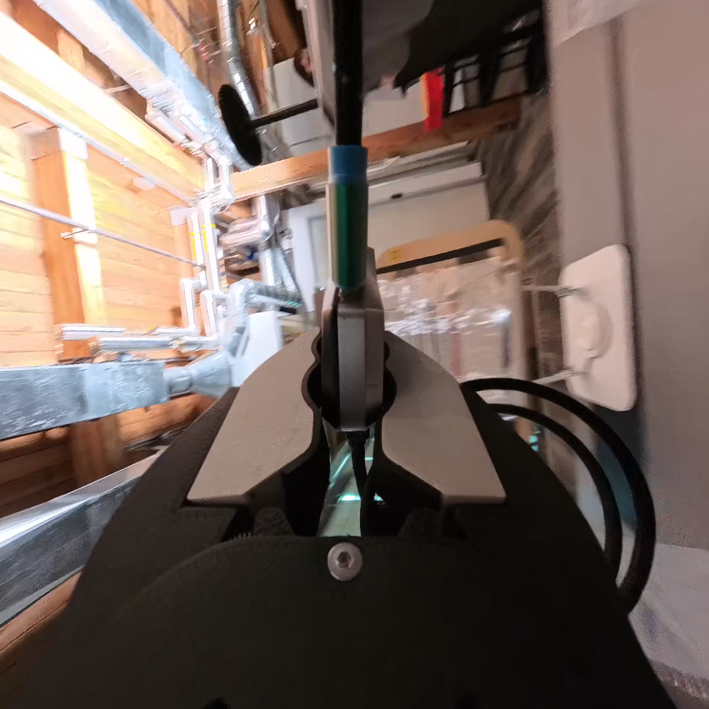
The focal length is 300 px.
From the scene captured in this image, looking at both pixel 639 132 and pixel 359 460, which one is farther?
pixel 639 132

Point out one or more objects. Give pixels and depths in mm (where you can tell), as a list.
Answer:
- switch [351,360]: 84 mm
- black hdmi cable [347,76]

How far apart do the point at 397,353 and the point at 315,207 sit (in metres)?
4.62

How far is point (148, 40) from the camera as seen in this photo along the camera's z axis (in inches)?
81.18

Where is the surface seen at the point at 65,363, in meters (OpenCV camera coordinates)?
(-1.680, 0.055, 1.732)

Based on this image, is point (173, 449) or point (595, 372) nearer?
point (173, 449)

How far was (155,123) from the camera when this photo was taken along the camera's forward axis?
2367 mm

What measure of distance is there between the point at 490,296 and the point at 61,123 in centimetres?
293.7

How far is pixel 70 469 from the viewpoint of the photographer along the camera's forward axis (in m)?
2.08

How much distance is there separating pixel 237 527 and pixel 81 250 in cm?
278.4

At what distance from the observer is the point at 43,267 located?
2.05m

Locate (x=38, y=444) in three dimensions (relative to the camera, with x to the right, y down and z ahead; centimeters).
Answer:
(-204.4, 58.0, 192.7)

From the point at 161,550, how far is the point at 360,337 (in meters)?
0.06

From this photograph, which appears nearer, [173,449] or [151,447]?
[173,449]

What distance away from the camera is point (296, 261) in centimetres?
428.7

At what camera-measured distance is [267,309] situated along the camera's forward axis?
3638 millimetres

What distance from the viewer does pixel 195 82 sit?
98.63 inches

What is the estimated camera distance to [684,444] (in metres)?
0.32
